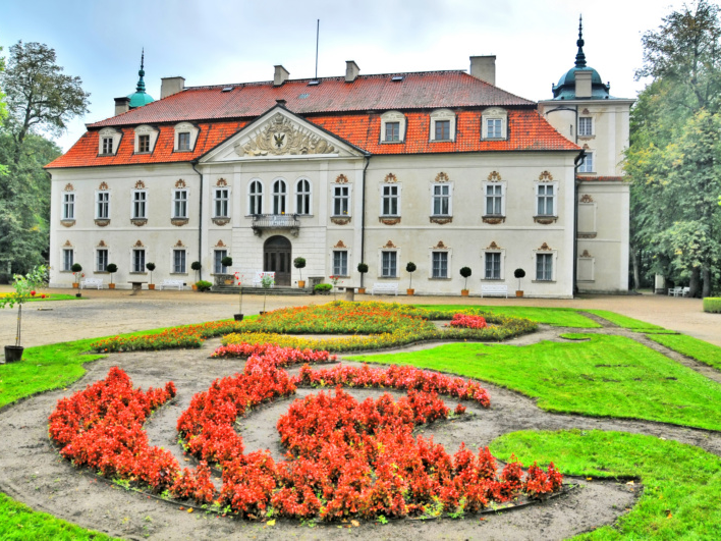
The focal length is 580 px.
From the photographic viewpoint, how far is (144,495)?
4.62 m

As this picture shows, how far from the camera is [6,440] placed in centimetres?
587

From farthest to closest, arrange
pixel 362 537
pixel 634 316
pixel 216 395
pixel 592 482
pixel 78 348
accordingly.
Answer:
pixel 634 316 → pixel 78 348 → pixel 216 395 → pixel 592 482 → pixel 362 537

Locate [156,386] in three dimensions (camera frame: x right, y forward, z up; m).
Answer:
(-3.05, 8.57, -1.73)

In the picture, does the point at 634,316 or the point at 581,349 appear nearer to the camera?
the point at 581,349

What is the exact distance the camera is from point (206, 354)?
11810 millimetres

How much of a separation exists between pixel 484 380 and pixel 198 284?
27955 millimetres

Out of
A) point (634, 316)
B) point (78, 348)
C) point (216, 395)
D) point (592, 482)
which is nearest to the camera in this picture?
point (592, 482)

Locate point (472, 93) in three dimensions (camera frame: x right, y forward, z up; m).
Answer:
(6.82, 35.69, 10.85)

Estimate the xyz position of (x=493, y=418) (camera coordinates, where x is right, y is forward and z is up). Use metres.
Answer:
(1.64, 7.21, -1.83)

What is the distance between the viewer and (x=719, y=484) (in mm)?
4989

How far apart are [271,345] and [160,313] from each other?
10.1 metres

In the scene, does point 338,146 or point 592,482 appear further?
point 338,146

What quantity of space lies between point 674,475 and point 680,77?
36.9 m

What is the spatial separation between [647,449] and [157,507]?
465 centimetres

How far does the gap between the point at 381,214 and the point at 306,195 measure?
4.88 m

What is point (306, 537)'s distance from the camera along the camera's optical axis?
13.2 feet

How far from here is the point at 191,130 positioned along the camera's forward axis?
124 feet

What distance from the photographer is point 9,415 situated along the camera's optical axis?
22.5 ft

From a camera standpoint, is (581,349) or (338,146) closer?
(581,349)

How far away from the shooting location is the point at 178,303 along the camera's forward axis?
25.3m

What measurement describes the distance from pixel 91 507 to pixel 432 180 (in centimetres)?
3170

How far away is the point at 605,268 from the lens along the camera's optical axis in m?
39.6
